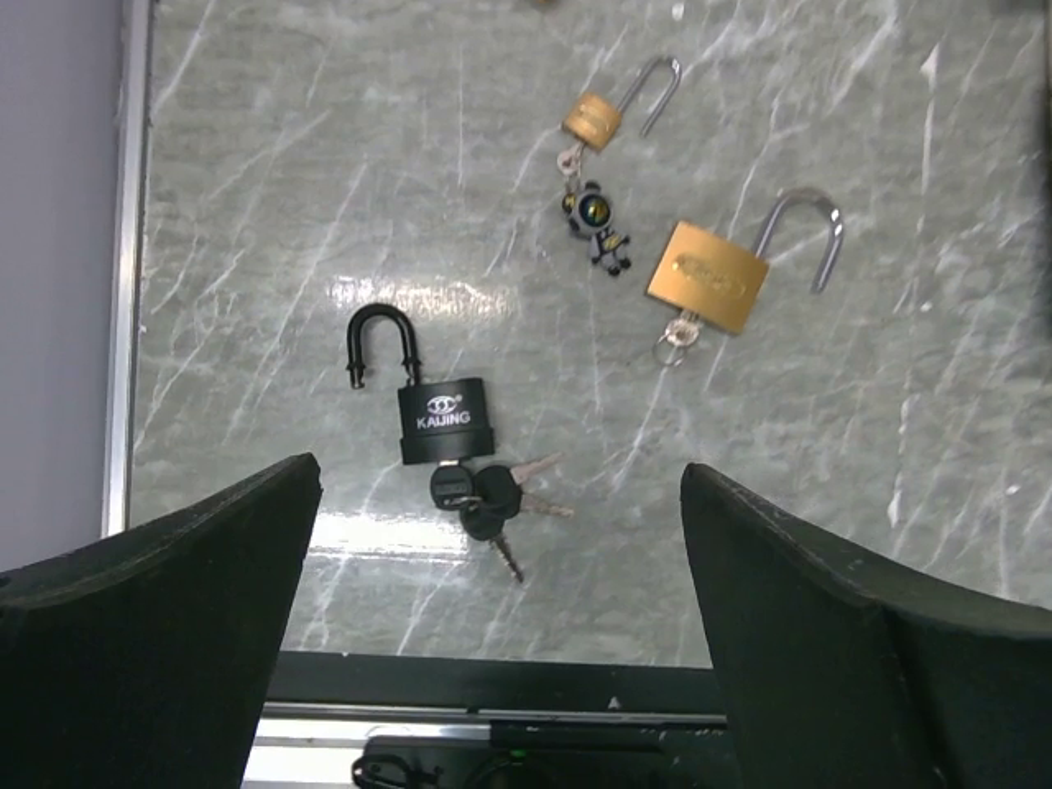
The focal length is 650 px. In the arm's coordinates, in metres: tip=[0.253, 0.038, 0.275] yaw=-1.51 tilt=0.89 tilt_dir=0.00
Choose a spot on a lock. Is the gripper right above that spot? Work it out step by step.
Lock: at (439, 418)
Spot straight below the gripper: (485, 431)
Offset right in the image ≈ -0.028 m
Offset up in the image ≈ 0.007 m
Image right, in the arm's axes = (cos(yaw), sin(yaw)) = (cos(-1.51), sin(-1.51)) = (0.061, -0.998)
Image up, in the arm's axes = (-sin(yaw), cos(yaw)) = (0.998, 0.061)
Move = offset right · image right + offset up · image up = -0.028 · (0.061, -0.998) + 0.007 · (0.998, 0.061) = (0.005, 0.028) m
Goal = tip + move = (0.253, 0.038) + (0.005, 0.028) = (0.258, 0.066) m
Distance to move = √(0.005² + 0.028²) = 0.028 m
Lined up (within 0.02 m)? 0.028 ≥ 0.02, so no
